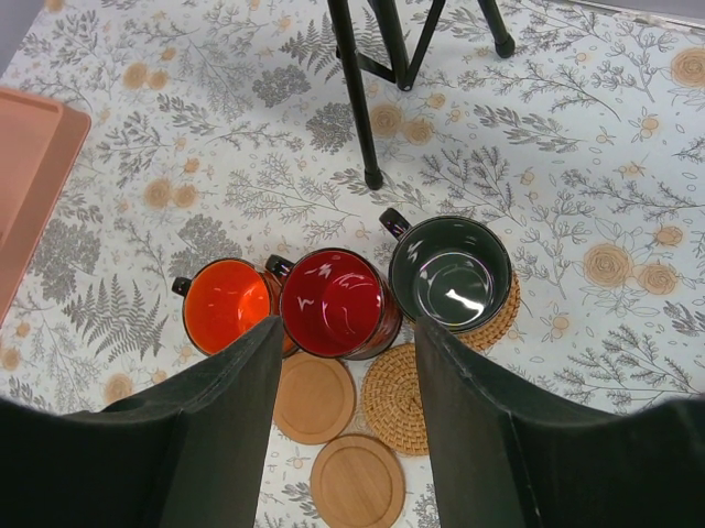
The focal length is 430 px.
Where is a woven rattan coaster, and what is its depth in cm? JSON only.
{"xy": [390, 385], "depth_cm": 40.5}
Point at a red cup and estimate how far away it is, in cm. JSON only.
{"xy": [338, 310], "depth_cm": 42.6}
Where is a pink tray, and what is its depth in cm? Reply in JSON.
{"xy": [42, 132], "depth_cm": 58.0}
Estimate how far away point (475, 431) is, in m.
0.075
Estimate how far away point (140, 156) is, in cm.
54.8
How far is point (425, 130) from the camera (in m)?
0.451
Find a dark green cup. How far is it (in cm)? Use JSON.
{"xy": [448, 266], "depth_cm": 40.6}
